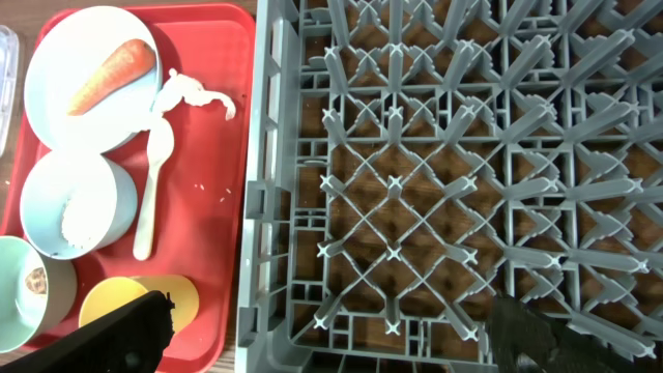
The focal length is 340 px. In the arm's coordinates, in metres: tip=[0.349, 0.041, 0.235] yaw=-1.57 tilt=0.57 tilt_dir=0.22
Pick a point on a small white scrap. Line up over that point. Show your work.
Small white scrap: at (192, 93)
Spot straight below the gripper: (363, 253)
Error right in the image ≈ -0.190 m
Error up in the image ≈ 0.173 m
Image right, in the arm's axes = (cos(yaw), sin(yaw)) = (cos(-1.57), sin(-1.57)) = (0.001, -1.000)
Image up, in the arm's axes = (-sin(yaw), cos(yaw)) = (1.000, 0.001)
Move = error right × image right + error up × image up = -0.190 × (0.001, -1.000) + 0.173 × (1.000, 0.001) = (0.173, 0.190) m
Target = tip + move = (0.349, 0.041) + (0.173, 0.190) = (0.522, 0.231) m
Length of the move = √(0.173² + 0.190²) = 0.257 m
Lined up before moving (within 0.02 m)? 0.257 ≥ 0.02, so no
